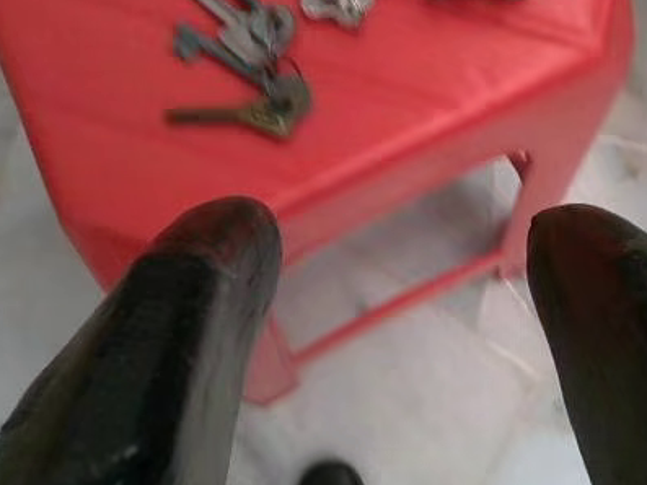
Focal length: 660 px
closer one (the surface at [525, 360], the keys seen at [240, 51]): the keys seen at [240, 51]
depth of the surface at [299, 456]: 64.0 centimetres
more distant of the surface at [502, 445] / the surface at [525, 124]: the surface at [502, 445]
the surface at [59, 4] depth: 27.1 centimetres
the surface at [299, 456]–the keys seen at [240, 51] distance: 47.4 centimetres
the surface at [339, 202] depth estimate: 26.6 centimetres
